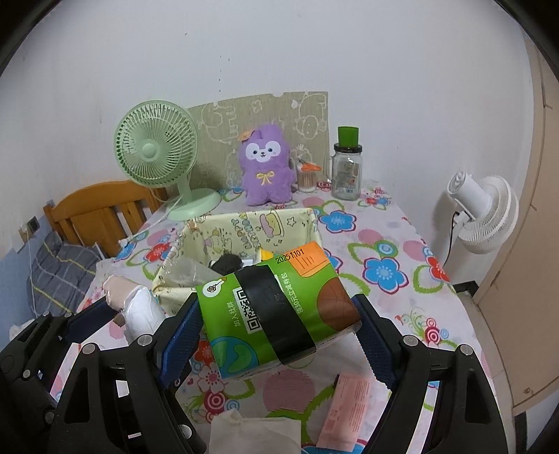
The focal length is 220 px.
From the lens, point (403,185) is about 63.5 centimetres away.
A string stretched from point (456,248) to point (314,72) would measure 99.7 centimetres.
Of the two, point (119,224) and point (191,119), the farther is point (119,224).
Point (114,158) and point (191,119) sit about 47.5 centimetres from each other.
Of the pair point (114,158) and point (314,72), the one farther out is point (114,158).
